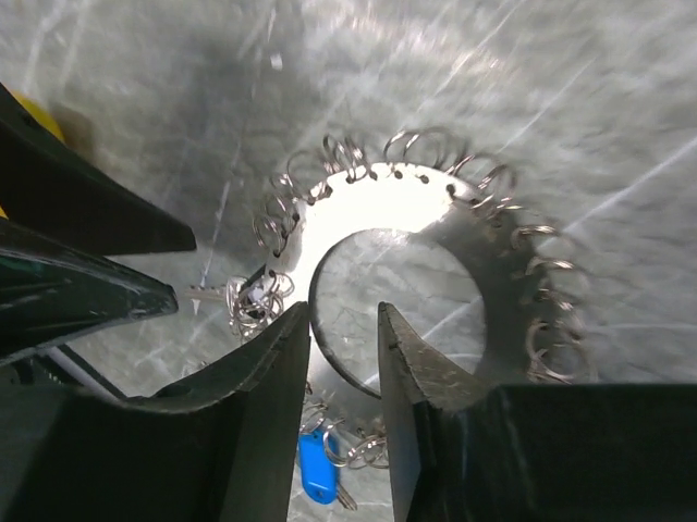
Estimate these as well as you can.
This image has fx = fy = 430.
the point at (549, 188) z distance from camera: 16 cm
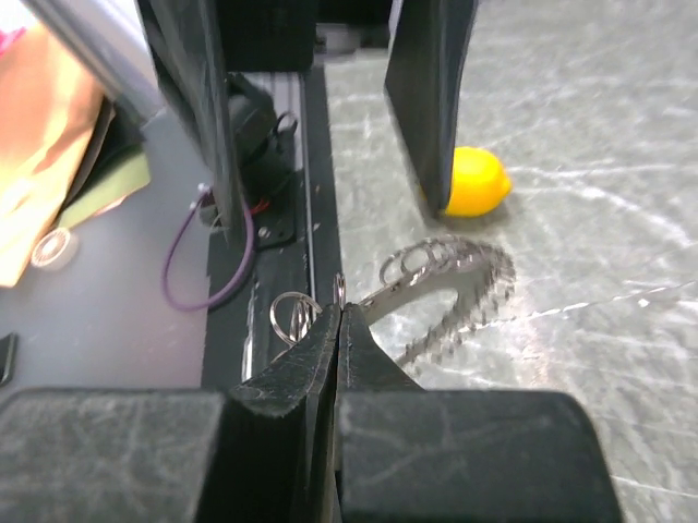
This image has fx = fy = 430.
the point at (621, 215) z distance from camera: 40 cm
